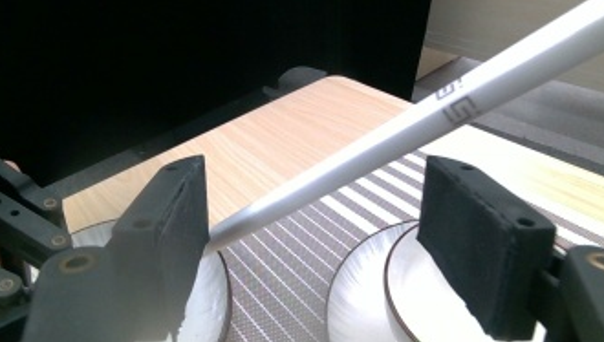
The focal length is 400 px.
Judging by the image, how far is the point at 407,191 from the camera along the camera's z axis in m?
0.40

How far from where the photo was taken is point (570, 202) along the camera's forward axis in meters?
0.38

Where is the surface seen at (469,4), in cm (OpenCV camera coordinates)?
(62.2, -62.1, 148.7)

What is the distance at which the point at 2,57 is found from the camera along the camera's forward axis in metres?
0.96

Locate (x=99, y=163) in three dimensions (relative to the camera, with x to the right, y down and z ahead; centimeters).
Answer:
(-69.9, -2.5, 133.5)

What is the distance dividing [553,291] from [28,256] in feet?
0.60

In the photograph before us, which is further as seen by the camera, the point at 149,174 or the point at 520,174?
the point at 149,174

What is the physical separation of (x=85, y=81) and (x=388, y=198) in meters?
1.08

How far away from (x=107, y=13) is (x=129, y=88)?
0.792ft

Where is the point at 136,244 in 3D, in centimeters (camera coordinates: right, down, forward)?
(-2.8, 1.3, 6.7)

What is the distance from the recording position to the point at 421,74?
6.531 feet

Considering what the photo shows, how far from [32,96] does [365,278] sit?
113.1cm

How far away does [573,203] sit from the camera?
14.74 inches

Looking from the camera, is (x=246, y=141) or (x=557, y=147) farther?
(x=557, y=147)

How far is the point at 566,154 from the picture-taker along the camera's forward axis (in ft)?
4.82

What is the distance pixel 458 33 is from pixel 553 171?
1.33 meters

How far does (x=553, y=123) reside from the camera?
162.4 cm

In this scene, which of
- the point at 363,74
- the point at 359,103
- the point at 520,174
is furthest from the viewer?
the point at 363,74

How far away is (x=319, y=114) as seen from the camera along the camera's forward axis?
53.1 centimetres

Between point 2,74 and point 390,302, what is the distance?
116.9cm

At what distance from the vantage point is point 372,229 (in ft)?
1.20

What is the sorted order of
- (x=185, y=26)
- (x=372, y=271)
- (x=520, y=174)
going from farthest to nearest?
(x=185, y=26)
(x=520, y=174)
(x=372, y=271)

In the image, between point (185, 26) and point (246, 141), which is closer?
point (246, 141)
